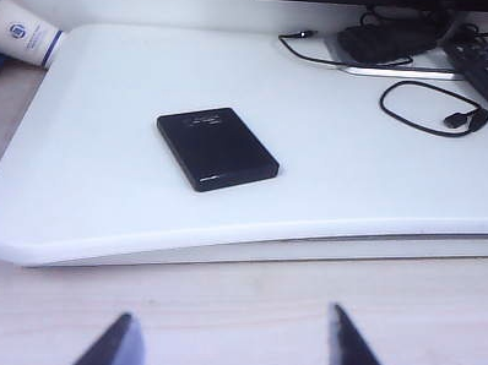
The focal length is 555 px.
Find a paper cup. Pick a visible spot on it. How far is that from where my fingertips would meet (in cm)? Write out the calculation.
Where the fingertips would meet: pixel (234, 323), depth ≈ 9.5 cm
Paper cup: pixel (21, 32), depth ≈ 73.5 cm
Ahead = object depth - fingertip depth = 73.5 - 9.5 = 64.0 cm
Right of the fingertips ≈ -34.2 cm
Down from the fingertips ≈ -12.8 cm
Total distance = sqrt(ahead^2 + right^2 + down^2) = sqrt(64.0^2 + (-34.2)^2 + (-12.8)^2) = 73.7 cm
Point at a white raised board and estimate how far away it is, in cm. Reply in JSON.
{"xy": [107, 210], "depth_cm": 44.1}
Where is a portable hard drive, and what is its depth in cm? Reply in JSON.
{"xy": [218, 148], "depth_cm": 51.8}
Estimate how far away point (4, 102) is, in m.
0.685
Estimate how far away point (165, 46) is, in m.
0.760
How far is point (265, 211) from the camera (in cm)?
46.3
